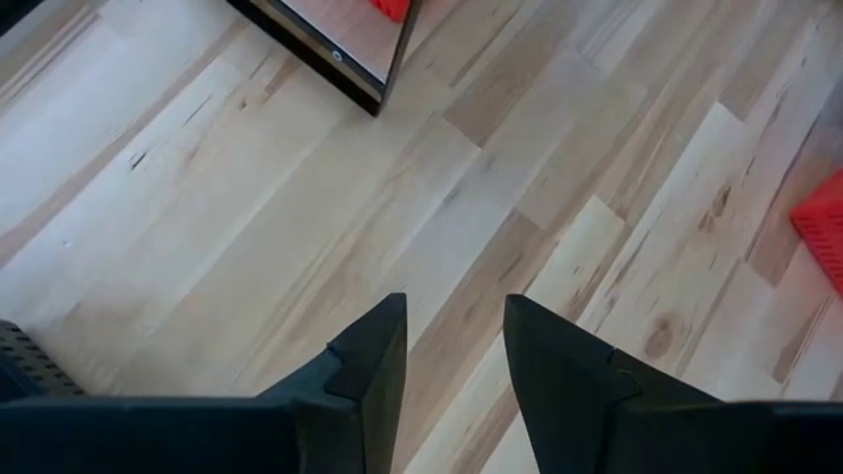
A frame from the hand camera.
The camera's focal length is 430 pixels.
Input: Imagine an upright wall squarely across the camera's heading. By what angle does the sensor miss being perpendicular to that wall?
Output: 13 degrees.
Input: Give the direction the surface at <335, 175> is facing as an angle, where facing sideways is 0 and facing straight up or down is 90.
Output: 90 degrees.
